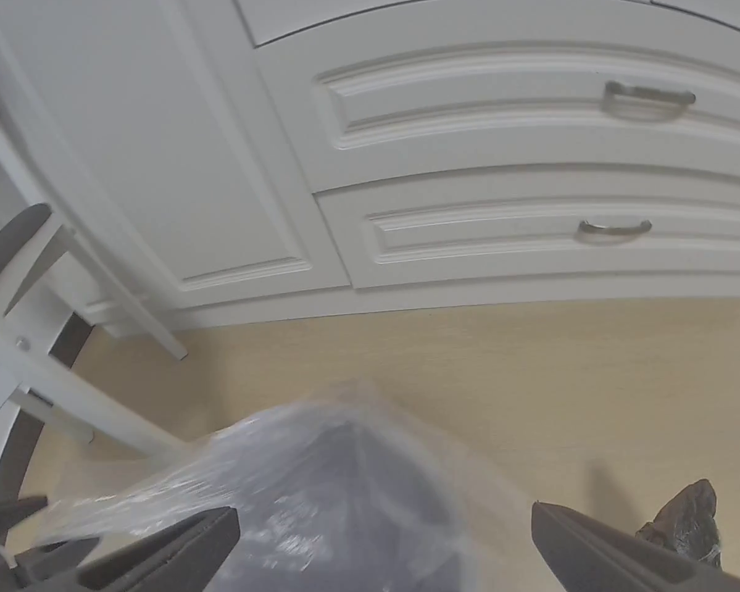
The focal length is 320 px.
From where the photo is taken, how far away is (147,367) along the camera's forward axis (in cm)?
67.7

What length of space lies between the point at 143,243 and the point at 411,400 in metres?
0.54

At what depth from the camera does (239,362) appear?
0.61 meters

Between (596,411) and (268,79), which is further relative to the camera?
(596,411)

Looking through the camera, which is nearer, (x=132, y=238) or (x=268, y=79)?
(x=268, y=79)

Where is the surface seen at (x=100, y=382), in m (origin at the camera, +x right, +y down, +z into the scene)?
(-0.744, 0.206, 0.699)

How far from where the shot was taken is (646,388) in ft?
1.20

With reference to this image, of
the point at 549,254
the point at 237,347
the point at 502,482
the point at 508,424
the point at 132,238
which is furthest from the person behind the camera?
the point at 237,347

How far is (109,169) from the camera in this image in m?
0.40

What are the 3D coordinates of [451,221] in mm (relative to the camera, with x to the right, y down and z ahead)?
(108, -101, 423)

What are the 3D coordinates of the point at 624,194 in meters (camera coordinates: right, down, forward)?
(0.320, -0.142, 0.340)

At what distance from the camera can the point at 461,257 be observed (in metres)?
0.46

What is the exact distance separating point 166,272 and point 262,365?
0.26m

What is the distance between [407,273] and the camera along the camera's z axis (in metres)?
0.50

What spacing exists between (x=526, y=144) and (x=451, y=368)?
32.7 centimetres

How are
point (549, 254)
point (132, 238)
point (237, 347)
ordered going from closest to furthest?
point (549, 254) < point (132, 238) < point (237, 347)

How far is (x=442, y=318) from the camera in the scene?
0.55 metres

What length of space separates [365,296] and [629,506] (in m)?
0.51

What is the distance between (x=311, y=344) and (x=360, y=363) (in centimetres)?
11.4

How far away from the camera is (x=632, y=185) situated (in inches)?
12.92

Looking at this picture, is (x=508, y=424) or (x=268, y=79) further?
(x=508, y=424)

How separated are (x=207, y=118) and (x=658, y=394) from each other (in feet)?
2.34

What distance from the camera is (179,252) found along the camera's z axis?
0.52m
